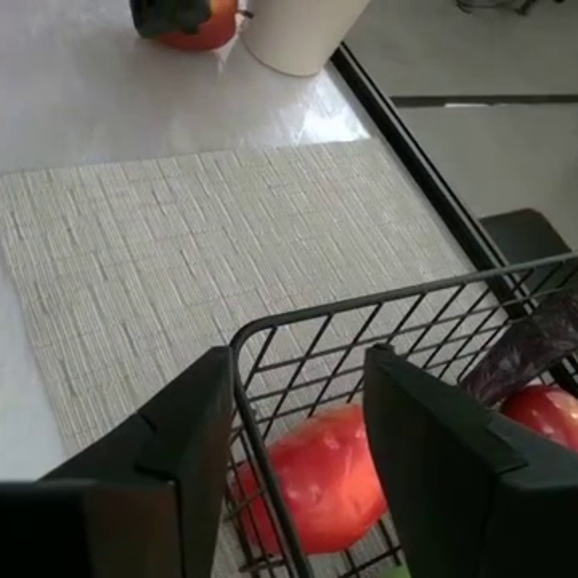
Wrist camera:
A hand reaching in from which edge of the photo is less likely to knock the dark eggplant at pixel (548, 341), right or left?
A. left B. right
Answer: A. left
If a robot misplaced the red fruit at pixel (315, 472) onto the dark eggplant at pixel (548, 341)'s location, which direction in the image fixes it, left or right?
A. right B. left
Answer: B. left
